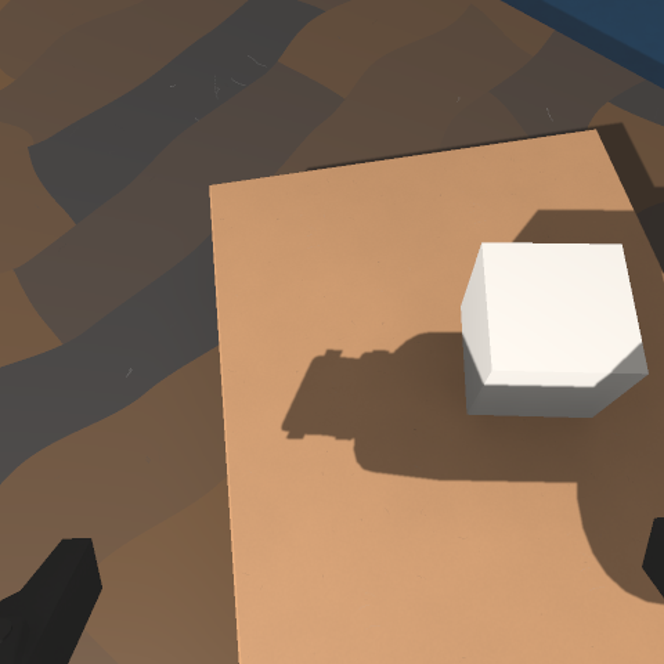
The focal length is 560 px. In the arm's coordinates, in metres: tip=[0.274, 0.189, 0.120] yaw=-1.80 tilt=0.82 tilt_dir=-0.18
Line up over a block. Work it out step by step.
Block: at (549, 329)
Spot straight below the gripper: (374, 565)
Offset right in the picture ≈ 0.047 m
Offset up in the picture ≈ 0.052 m
Picture right, in the arm's axes = (cos(yaw), sin(yaw)) = (cos(-1.80), sin(-1.80)) = (-0.227, -0.974)
Picture up, in the arm's axes = (-sin(yaw), cos(yaw)) = (0.974, -0.227)
Move = offset right × picture right + offset up × picture up = 0.047 × (-0.227, -0.974) + 0.052 × (0.974, -0.227) = (0.040, -0.058) m
Target = tip + move = (0.274, 0.189) + (0.040, -0.058) = (0.314, 0.131) m
Length of the move = √(0.040² + (-0.058)²) = 0.070 m
Lined up to begin with (within 0.02 m)? 0.070 ≥ 0.02, so no
